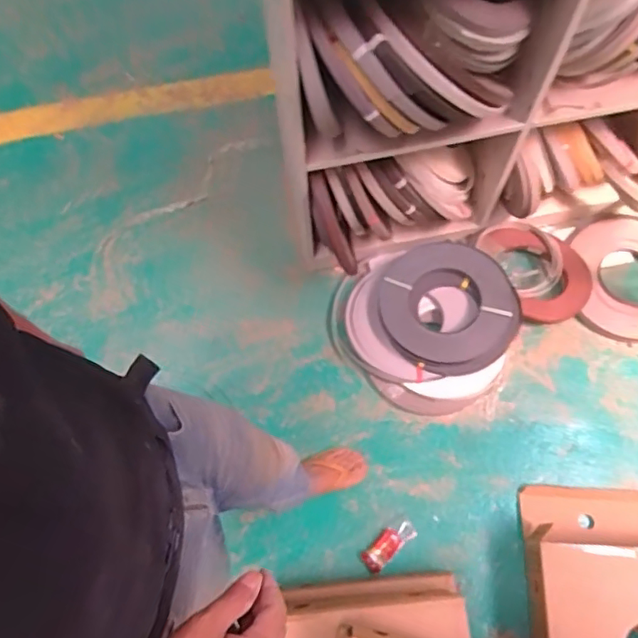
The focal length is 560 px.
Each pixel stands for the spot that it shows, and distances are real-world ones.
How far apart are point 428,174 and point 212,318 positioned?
74.1 centimetres

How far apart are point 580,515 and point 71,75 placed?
215.5 cm

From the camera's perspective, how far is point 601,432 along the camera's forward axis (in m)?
1.50

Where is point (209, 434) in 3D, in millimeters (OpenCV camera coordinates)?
(-144, 153, 742)

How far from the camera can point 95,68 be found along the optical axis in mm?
2025

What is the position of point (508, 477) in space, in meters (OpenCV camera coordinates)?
(0.488, 0.407, 1.446)

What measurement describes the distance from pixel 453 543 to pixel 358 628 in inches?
16.59

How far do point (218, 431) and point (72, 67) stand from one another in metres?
1.82

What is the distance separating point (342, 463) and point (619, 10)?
1149 millimetres

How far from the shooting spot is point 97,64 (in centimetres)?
202.7

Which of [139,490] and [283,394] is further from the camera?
[283,394]

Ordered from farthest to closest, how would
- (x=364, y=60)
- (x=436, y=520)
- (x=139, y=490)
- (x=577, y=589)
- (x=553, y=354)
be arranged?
1. (x=553, y=354)
2. (x=436, y=520)
3. (x=577, y=589)
4. (x=364, y=60)
5. (x=139, y=490)

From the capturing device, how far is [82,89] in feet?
6.57

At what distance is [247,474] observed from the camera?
860mm

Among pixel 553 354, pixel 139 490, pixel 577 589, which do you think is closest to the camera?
pixel 139 490

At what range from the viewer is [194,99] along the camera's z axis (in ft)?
6.39

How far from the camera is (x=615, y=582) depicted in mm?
1222

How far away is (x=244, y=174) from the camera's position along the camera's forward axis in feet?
6.06

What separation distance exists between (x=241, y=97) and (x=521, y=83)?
3.332ft

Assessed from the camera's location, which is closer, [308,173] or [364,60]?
[364,60]

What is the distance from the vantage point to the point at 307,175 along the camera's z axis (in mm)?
1277

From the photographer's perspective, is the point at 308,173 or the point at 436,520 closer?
the point at 308,173

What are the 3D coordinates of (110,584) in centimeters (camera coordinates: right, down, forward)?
(-13.7, 17.4, 36.9)
